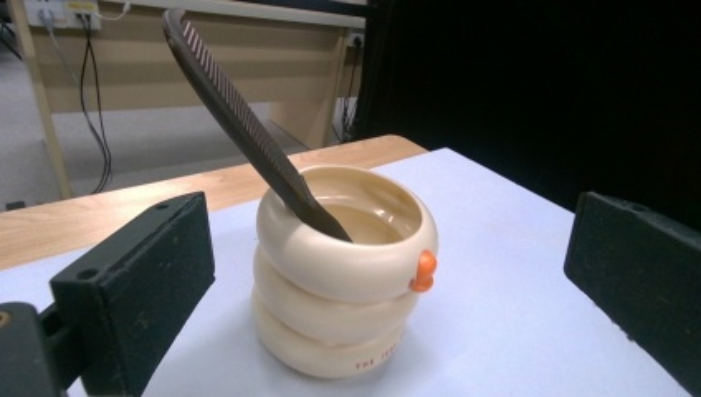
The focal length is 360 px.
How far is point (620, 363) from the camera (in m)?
0.27
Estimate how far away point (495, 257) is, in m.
0.35
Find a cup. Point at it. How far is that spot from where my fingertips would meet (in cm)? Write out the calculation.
Where the fingertips would meet: pixel (381, 222), depth ≈ 11.4 cm
Cup: pixel (343, 282), depth ≈ 17.0 cm
Forward = object depth − fingertip depth = 17.0 − 11.4 = 5.6 cm
Right of the fingertips ≈ -1.3 cm
Down from the fingertips ≈ 3.2 cm
Distance = √(forward² + right² + down²) = √(5.6² + (-1.3)² + 3.2²) = 6.6 cm
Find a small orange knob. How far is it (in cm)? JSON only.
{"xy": [425, 273], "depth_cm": 17.9}
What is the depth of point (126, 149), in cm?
171.4
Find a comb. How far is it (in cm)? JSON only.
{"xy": [240, 124], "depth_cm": 13.9}
